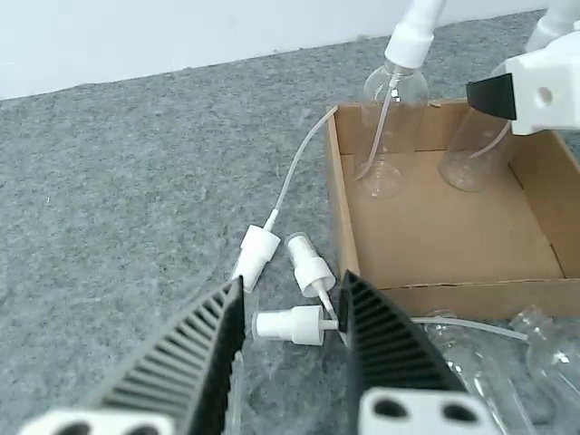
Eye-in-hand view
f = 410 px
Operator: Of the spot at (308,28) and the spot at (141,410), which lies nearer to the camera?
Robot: the spot at (141,410)
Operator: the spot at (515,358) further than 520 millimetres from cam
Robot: nope
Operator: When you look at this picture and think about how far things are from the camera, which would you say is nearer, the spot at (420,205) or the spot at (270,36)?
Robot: the spot at (420,205)
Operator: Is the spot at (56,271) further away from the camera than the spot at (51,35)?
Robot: nope
